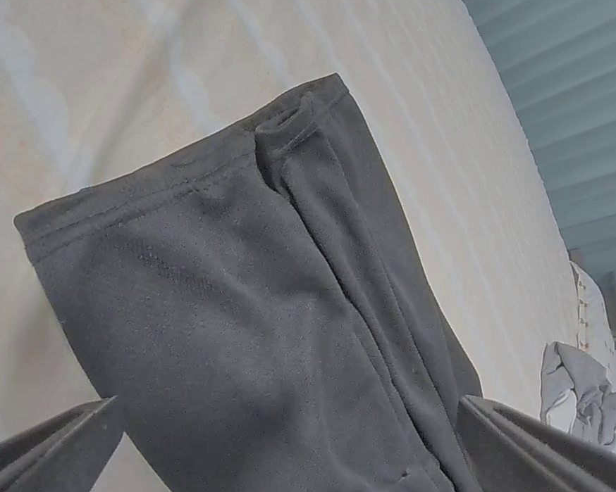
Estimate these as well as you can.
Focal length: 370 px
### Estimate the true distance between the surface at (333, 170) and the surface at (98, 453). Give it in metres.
0.160

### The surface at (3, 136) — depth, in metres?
0.097

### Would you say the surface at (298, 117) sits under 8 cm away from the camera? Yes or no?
no

